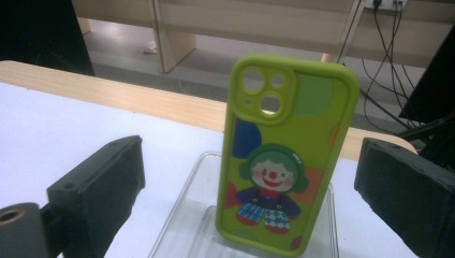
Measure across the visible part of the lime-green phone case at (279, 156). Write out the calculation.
Actual size ≈ 7.5 cm
Opposite edges: (223, 148), (335, 164)
Apparent size = √((335 - 223)² + (164 - 148)²) = 113 px
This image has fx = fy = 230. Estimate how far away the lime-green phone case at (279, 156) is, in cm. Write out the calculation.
Depth = focal length × actual size / apparent size = 230 × 7.5 / 113 = 15.3 cm
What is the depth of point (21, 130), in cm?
30.5
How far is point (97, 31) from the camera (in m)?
2.42
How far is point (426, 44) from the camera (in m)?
1.22
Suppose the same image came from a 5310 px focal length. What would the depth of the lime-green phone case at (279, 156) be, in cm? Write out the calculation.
Depth = focal length × actual size / apparent size = 5310 × 7.5 / 113 = 352.4 cm
